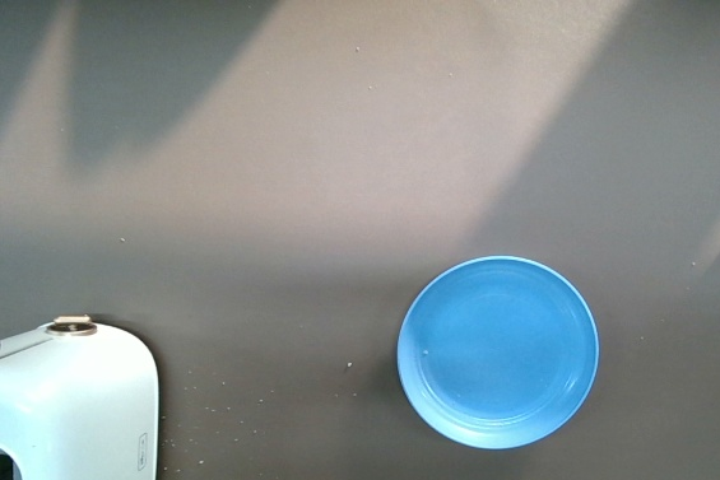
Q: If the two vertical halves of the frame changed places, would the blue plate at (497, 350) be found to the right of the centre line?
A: no
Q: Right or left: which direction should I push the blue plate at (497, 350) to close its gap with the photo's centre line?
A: left
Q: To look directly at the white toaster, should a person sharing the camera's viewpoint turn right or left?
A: left
